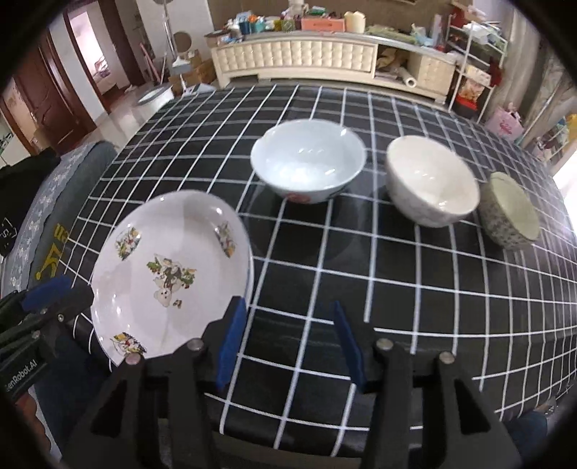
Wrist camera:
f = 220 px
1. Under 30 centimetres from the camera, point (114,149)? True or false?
false
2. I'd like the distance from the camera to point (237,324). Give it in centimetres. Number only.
9.7
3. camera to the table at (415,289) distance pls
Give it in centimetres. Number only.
18.7
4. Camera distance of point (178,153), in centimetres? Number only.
31.1
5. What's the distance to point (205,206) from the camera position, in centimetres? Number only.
19.9
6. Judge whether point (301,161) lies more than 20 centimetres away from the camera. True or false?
true
